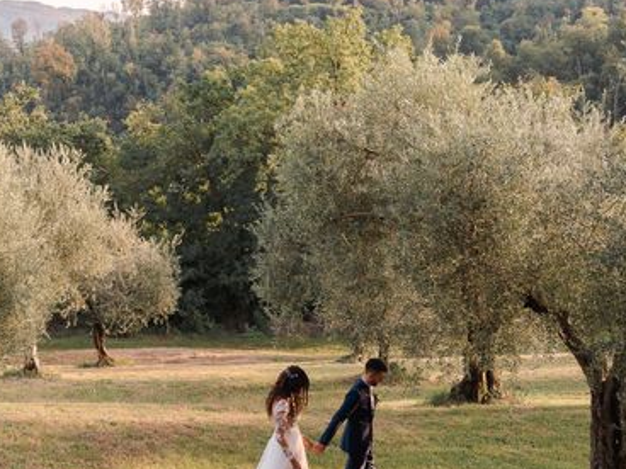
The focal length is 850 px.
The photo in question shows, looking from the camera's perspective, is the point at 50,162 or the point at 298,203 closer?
the point at 298,203

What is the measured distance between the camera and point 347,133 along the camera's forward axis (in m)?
27.1

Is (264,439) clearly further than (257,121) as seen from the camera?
No

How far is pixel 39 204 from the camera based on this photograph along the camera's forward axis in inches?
1737

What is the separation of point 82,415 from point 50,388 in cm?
1332

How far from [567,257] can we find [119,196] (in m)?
67.1

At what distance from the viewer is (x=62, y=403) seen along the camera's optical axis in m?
23.7

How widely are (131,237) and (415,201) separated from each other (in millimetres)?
36287

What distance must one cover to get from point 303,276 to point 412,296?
14822 millimetres

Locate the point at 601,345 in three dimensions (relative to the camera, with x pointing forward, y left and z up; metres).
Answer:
(16.02, -5.35, -2.07)

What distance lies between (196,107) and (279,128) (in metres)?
44.8

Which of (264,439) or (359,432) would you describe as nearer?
(359,432)

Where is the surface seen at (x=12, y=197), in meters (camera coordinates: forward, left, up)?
(30.04, 10.83, 1.32)

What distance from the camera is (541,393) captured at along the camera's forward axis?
33263 mm

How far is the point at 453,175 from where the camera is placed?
1727cm

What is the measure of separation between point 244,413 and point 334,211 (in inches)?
283

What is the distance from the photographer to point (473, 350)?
59.8 feet

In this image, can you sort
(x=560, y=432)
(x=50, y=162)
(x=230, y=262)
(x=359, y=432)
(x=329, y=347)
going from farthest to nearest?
(x=230, y=262), (x=329, y=347), (x=50, y=162), (x=560, y=432), (x=359, y=432)

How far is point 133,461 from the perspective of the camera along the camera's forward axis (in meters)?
17.8

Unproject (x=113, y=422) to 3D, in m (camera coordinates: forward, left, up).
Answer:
(20.28, 4.82, -4.53)

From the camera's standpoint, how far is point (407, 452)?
829 inches

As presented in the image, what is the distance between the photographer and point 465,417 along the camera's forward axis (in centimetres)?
2550

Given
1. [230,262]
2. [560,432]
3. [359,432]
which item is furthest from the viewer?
[230,262]
